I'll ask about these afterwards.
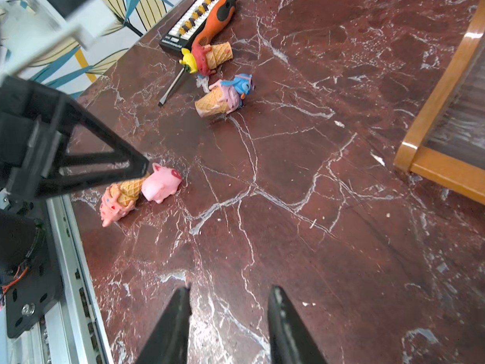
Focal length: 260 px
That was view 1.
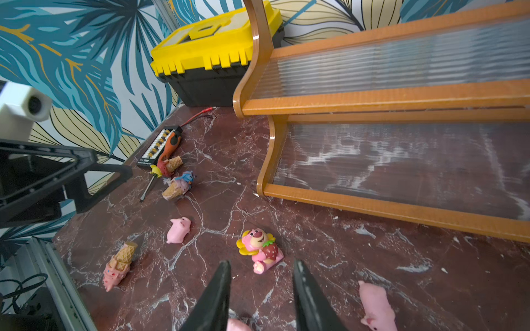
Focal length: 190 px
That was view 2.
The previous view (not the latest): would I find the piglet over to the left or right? left
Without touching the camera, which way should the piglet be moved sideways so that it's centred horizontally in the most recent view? right
